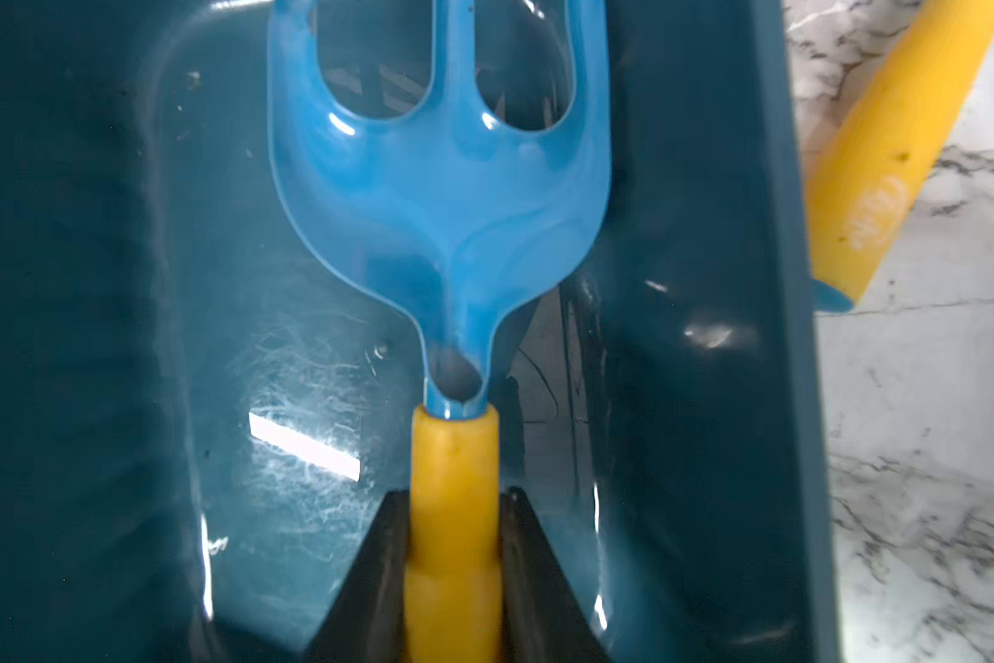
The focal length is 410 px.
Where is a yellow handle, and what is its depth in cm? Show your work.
Pixel: (452, 605)
Edges: (409, 534), (498, 534)
Apparent size = 498 − 409 = 89 px
Real size ≈ 1.7 cm
Depth = focal length × real size ÷ apparent size = 410 × 1.7 ÷ 89 = 7.8 cm
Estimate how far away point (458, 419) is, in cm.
8.1
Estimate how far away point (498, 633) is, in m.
0.072
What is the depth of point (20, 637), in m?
0.090
